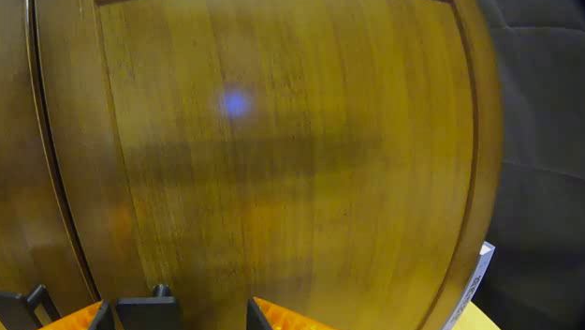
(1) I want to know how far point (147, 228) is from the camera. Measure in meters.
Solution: 0.131 metres.
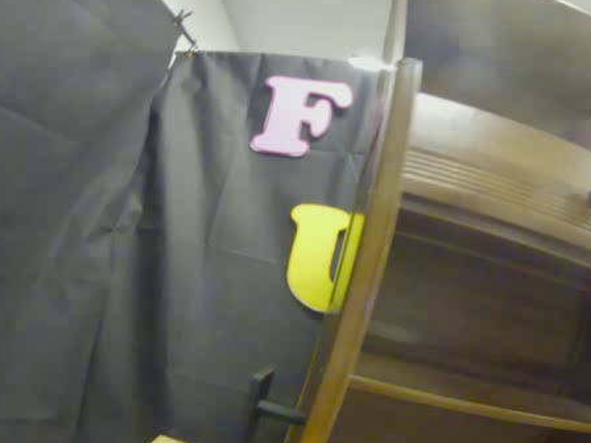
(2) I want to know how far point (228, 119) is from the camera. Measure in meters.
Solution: 1.362 metres.
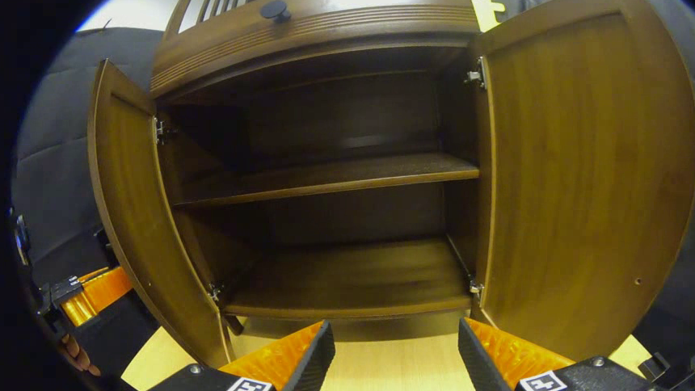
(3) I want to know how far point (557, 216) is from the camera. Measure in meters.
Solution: 0.179 metres.
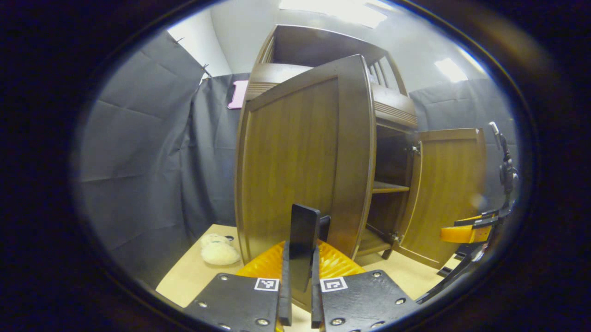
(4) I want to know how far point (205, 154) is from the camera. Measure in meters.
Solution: 0.915 metres.
